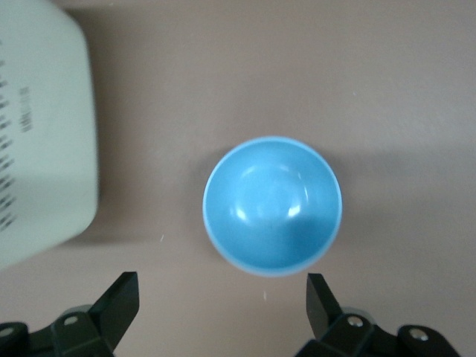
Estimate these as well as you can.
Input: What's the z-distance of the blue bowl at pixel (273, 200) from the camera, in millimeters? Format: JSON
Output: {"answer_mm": 321}
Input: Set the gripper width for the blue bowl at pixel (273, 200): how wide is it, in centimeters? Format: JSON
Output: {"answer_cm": 13.7}
